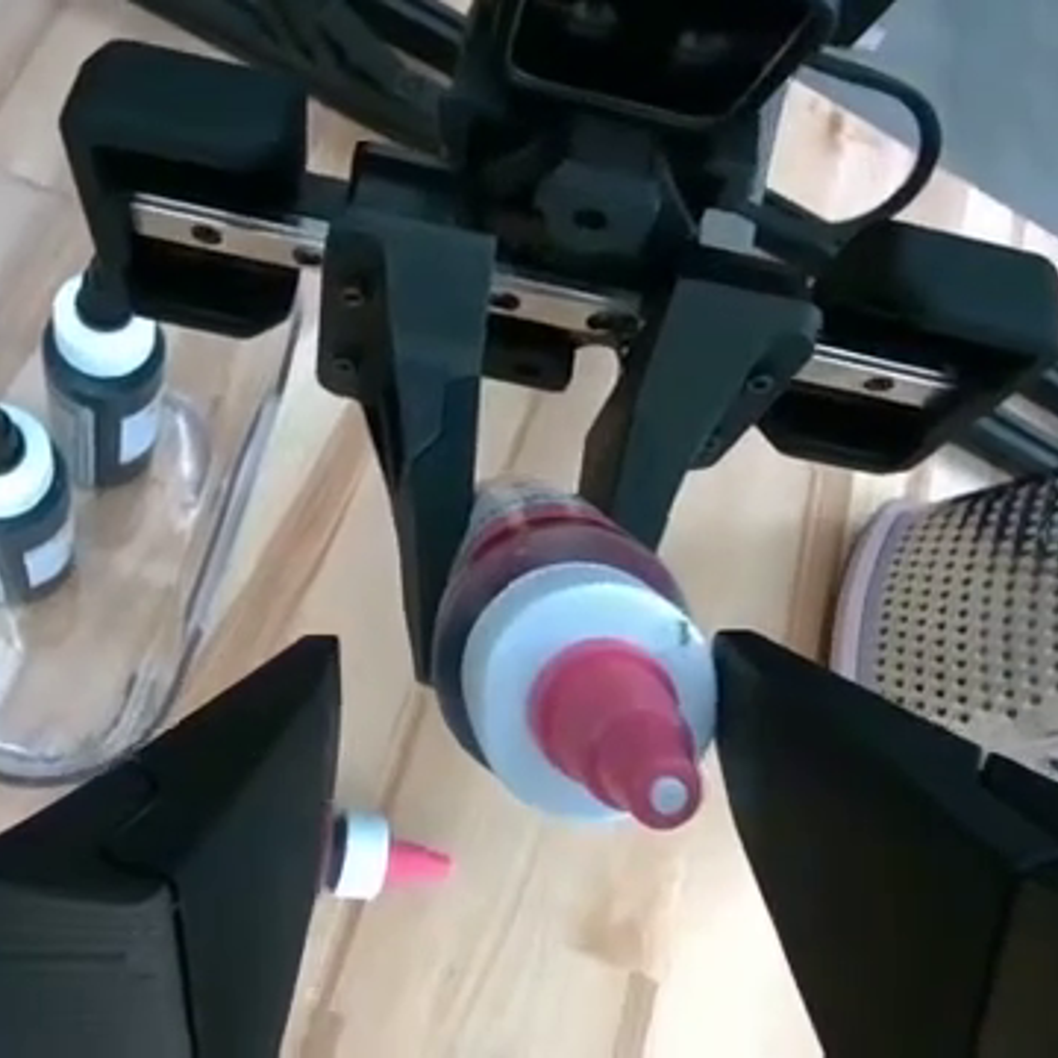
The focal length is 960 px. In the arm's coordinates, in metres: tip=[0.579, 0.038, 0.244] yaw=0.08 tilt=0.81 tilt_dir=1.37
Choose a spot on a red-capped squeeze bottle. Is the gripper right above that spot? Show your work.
Red-capped squeeze bottle: at (574, 671)
Going straight down, the gripper lands at: (549, 684)
Error right in the picture ≈ -0.001 m
Error up in the picture ≈ -0.001 m
Picture right, in the arm's axes = (cos(yaw), sin(yaw)) = (cos(0.08), sin(0.08)) = (0.997, 0.080)
Picture up, in the arm's axes = (-sin(yaw), cos(yaw)) = (-0.080, 0.997)
Move = error right × picture right + error up × picture up = -0.001 × (0.997, 0.080) + (-0.001) × (-0.080, 0.997) = (-0.001, -0.001) m
New position = tip + move = (0.579, 0.038) + (-0.001, -0.001) = (0.578, 0.037) m
Length of the move = √((-0.001)² + (-0.001)²) = 0.001 m
Lined up (within 0.02 m)? 0.001 < 0.02, so yes
